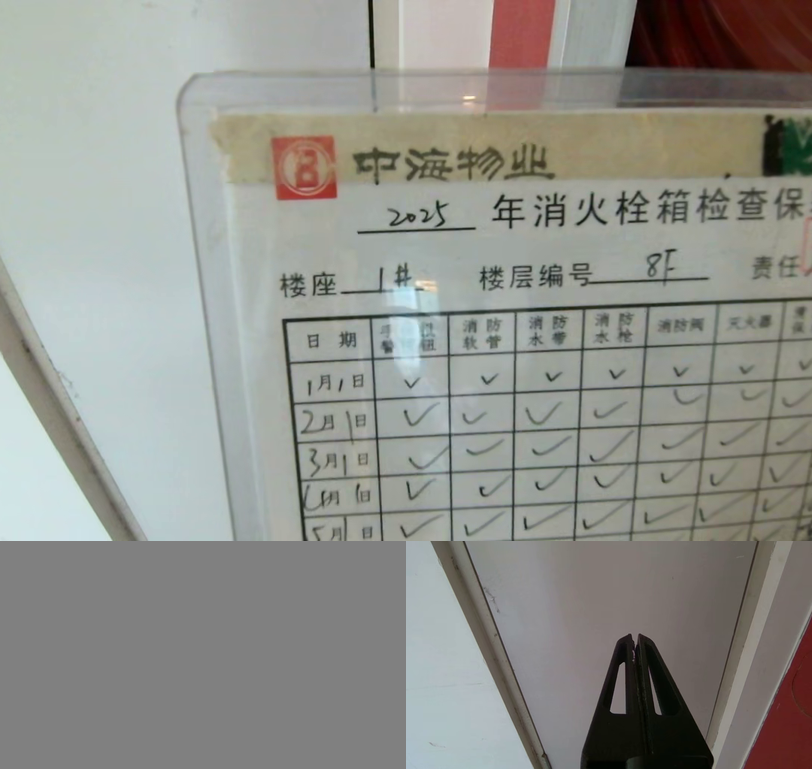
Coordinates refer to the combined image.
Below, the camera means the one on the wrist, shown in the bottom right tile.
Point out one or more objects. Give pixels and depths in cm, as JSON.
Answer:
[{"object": "white panel", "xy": [613, 583], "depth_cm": 48.1}]

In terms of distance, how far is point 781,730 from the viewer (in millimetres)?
599

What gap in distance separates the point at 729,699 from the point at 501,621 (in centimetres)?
61.7

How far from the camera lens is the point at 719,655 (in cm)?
59.1

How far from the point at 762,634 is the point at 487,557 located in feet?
1.894

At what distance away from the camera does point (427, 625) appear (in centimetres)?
49.4

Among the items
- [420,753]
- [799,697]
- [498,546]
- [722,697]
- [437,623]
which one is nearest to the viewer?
[498,546]

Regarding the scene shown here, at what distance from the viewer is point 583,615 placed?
0.520 metres

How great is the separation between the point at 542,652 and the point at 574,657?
0.076 meters

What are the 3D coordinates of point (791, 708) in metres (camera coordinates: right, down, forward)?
(0.432, 0.126, 0.558)

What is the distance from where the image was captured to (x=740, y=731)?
702 mm

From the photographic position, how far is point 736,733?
0.706m

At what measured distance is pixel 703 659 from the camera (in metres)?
0.598

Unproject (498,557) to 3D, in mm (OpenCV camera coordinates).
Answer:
(-203, -181, 448)

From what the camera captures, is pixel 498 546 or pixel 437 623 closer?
pixel 498 546

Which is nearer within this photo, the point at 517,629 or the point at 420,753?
the point at 517,629

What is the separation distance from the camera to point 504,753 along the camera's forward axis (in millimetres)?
750

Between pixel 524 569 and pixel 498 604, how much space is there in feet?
0.316
